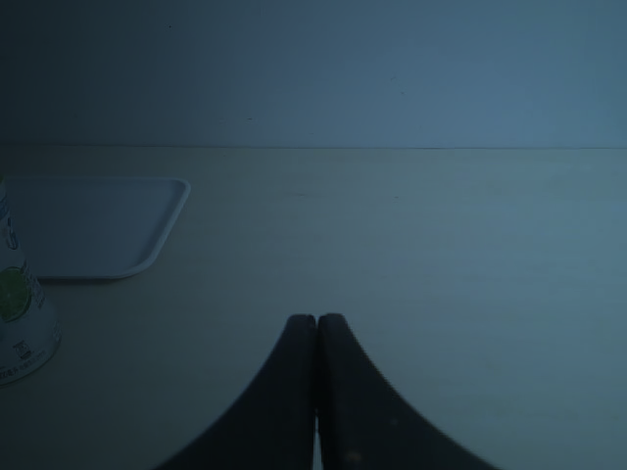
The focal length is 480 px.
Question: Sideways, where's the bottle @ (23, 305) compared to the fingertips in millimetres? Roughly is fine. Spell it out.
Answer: Left: one hundred ninety-five millimetres

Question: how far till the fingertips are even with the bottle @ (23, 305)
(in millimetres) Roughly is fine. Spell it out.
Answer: One hundred ninety millimetres

